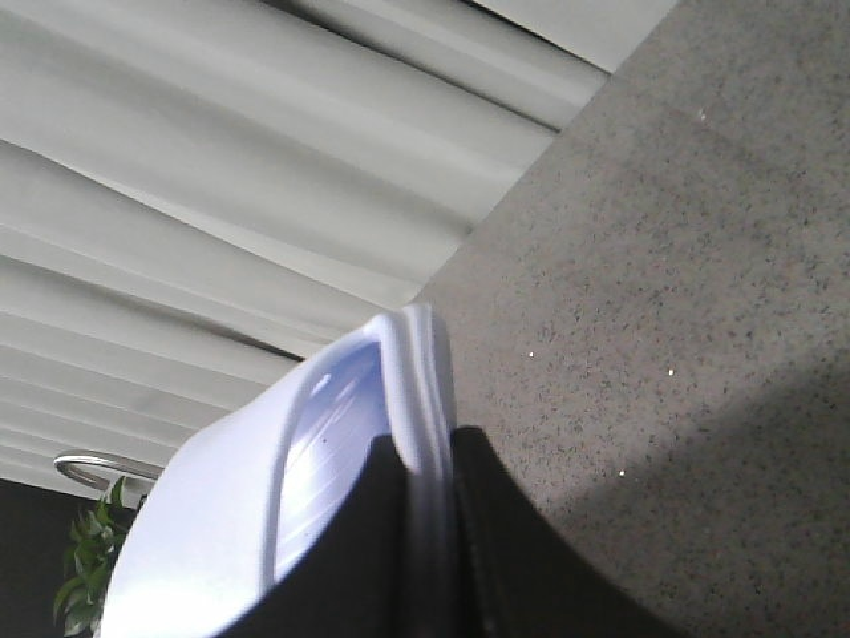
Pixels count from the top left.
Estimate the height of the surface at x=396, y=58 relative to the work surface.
0.160 m.

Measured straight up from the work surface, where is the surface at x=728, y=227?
0.000 m.

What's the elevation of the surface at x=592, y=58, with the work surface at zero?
0.023 m.

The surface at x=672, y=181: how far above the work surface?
0.000 m.

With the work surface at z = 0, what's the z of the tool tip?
0.186 m.

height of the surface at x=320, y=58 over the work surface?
0.221 m.

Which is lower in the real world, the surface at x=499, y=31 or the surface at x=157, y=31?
The surface at x=499, y=31.

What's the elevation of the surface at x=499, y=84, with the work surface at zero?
0.071 m.

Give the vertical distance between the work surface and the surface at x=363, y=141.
0.151 m.

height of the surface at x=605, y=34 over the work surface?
0.027 m.

